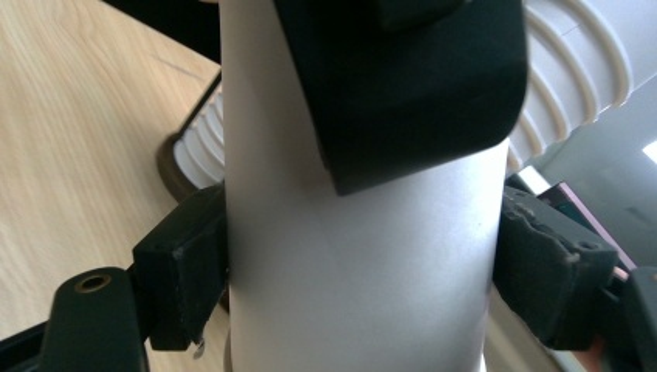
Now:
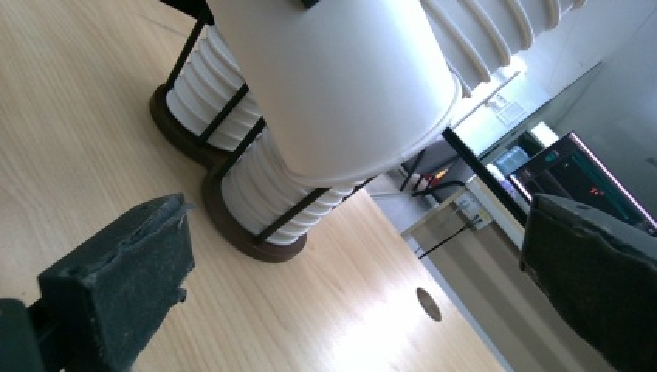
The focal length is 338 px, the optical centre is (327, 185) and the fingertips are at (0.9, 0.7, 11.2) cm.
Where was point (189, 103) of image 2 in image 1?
[199, 158]
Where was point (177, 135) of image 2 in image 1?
[184, 193]
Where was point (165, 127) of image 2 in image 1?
[171, 184]
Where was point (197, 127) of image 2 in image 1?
[205, 185]
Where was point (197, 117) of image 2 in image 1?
[207, 174]
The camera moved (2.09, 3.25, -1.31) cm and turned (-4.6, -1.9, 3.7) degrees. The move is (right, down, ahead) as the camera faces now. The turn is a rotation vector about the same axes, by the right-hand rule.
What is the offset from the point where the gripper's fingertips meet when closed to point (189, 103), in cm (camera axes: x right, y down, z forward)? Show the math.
Same point in image 1: (199, 158)
Lens distortion: small
With the camera's turn undone = (199, 158) rotated by (4.6, 1.9, -3.7) degrees = (208, 139)
Shift in y = 139 - 103 = 36 px
Pixels from centre = 139 - 185 = -46 px
Depth = (focal length · move down - pixels from centre · move ahead) / shift = (338 · 3.25 - (-46) · (-1.31)) / 36 = (1098.5 - 60.26) / 36 = 1038.24 / 36 = 28.8 cm
Right of the camera = (x - centre x) · depth / focal length = (189 - 327) · 28.8 / 338 = -11.8 cm
Down from the camera = (y - centre y) · depth / focal length = (103 - 185) · 28.8 / 338 = -7.0 cm
From the fingertips = (right, down, depth) - fingertips = (-11.8, -7.0, 28.8) - (0.9, 0.7, 11.2) = (-12.7, -7.7, 17.6) cm
Between the fingers? no
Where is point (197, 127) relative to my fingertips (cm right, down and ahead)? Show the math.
Same point in image 1: (205, 185)
Lens distortion: small
With the camera's turn undone = (205, 185) rotated by (4.6, 1.9, -3.7) degrees = (217, 165)
Shift in y = 165 - 127 = 38 px
Pixels from centre = 165 - 185 = -20 px
Depth = (focal length · move down - pixels from centre · move ahead) / shift = (338 · 3.25 - (-20) · (-1.31)) / 38 = (1098.5 - 26.2) / 38 = 1072.3 / 38 = 28.2 cm
Right of the camera = (x - centre x) · depth / focal length = (197 - 327) · 28.2 / 338 = -10.8 cm
Down from the camera = (y - centre y) · depth / focal length = (127 - 185) · 28.2 / 338 = -4.8 cm
From the fingertips = (right, down, depth) - fingertips = (-10.8, -4.8, 28.2) - (0.9, 0.7, 11.2) = (-11.7, -5.5, 17.0) cm
Between the fingers? no
